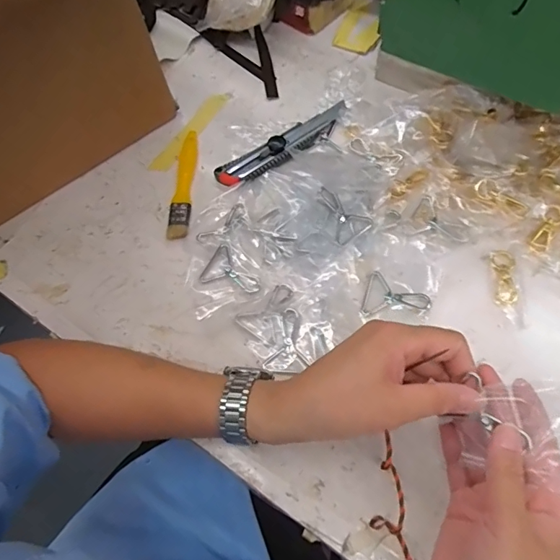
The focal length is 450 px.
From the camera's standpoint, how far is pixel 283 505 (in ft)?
1.266

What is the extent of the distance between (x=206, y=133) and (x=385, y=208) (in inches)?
9.58

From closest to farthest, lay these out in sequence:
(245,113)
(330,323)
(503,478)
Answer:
(503,478) → (330,323) → (245,113)

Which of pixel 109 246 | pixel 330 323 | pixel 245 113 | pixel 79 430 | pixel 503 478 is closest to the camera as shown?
pixel 503 478

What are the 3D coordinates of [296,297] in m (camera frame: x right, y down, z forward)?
(0.016, 0.018, 0.457)

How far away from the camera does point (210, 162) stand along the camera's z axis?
0.548 metres

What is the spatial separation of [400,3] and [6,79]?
35.7 cm

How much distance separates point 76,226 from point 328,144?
0.306 metres

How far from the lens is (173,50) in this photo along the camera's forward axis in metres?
0.619

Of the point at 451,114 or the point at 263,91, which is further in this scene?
the point at 263,91

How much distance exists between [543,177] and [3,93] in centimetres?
54.4

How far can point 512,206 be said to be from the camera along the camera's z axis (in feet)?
1.496

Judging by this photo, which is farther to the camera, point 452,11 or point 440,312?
point 440,312

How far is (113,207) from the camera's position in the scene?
52.4cm

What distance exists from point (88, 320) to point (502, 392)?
38.2 centimetres

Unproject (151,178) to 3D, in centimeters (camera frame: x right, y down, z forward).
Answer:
(-15.3, -12.1, 54.2)

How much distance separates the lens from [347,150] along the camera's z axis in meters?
0.535

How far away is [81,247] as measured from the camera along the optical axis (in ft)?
1.639

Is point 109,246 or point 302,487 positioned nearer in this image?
point 302,487

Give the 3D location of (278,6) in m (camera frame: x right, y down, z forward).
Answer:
(-0.001, -0.375, 0.623)

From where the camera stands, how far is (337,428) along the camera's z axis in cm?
32.0

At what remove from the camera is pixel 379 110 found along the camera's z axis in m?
0.533

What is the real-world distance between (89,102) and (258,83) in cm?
21.0
